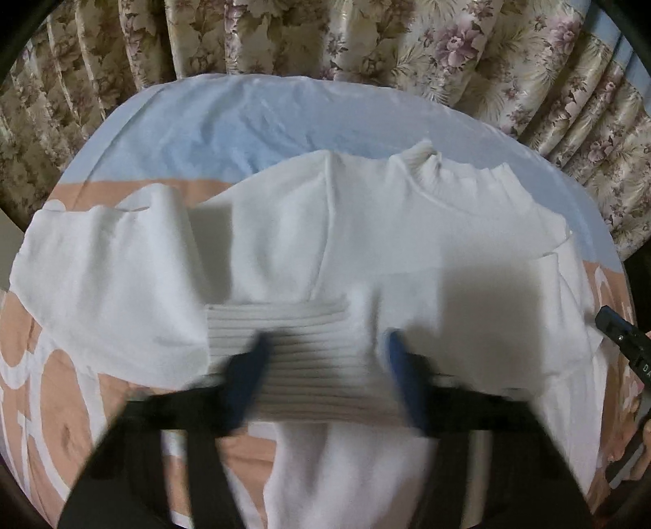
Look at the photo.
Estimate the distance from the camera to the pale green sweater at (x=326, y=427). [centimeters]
Not in the image.
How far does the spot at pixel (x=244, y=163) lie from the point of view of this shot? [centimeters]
19.5 cm.
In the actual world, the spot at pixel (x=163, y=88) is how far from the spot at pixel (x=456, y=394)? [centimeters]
45.6 cm.
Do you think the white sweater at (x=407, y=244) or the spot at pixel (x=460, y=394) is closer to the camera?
The spot at pixel (x=460, y=394).
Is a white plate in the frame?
No.
